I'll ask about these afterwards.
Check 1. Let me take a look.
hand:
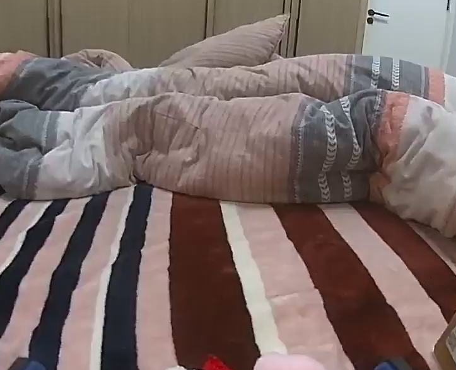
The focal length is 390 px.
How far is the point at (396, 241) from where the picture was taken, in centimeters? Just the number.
50.7

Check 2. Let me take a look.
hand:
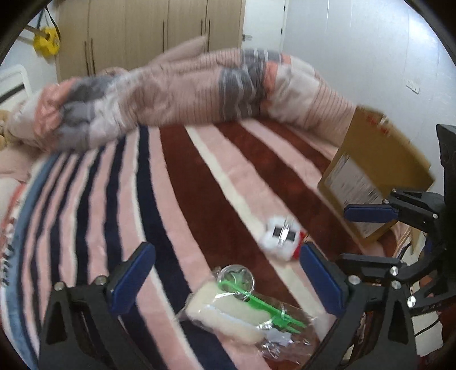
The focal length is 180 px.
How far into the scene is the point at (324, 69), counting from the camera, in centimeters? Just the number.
167.0

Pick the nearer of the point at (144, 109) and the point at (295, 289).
point at (295, 289)

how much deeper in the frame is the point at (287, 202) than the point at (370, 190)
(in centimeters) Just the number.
8.9

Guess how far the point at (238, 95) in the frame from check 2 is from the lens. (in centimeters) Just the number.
43.2

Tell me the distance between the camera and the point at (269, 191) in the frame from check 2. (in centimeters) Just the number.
29.8

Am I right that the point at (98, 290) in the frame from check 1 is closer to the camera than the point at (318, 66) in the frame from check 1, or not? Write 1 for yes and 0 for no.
1

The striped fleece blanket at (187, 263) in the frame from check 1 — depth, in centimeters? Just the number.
44.2

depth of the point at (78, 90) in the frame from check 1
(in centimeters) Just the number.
70.4

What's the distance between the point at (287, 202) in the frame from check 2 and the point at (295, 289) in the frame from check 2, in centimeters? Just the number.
14.4

